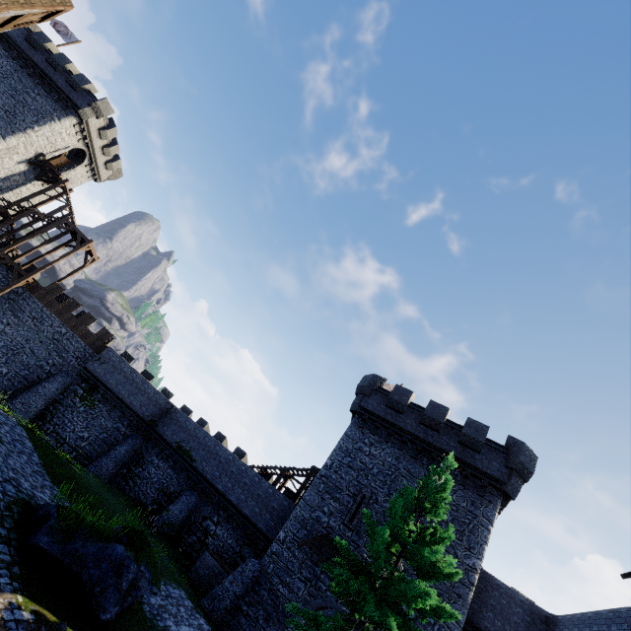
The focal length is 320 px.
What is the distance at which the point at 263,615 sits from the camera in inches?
637

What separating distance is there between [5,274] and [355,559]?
35.9 meters

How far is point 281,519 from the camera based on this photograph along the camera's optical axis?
72.4ft

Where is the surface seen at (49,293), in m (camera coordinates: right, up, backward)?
(-24.57, 2.05, -29.17)

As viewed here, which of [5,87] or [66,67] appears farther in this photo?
[66,67]

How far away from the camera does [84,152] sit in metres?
35.5

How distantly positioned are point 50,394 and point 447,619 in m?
31.5

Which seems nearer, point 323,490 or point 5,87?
point 323,490

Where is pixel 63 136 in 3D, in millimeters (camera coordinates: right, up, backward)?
(-25413, 18053, -31828)

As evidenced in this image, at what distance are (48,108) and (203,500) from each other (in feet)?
126

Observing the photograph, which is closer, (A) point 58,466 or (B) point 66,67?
(A) point 58,466

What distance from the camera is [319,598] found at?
53.7ft

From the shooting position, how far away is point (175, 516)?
75.2 feet

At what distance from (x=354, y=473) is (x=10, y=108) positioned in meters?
42.8

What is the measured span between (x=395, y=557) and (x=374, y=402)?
1239 centimetres

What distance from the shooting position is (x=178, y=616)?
13.3m

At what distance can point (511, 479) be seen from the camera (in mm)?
18078

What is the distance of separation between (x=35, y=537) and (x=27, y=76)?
4101cm

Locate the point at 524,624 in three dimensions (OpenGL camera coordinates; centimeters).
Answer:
(1068, -1583, -1616)

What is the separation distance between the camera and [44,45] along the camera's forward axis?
30.9 meters

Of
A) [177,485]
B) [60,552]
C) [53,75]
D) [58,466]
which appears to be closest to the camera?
[60,552]

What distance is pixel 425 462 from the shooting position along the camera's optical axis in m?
20.1

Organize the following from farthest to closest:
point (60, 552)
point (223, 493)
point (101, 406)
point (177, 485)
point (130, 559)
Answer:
point (101, 406), point (177, 485), point (223, 493), point (130, 559), point (60, 552)
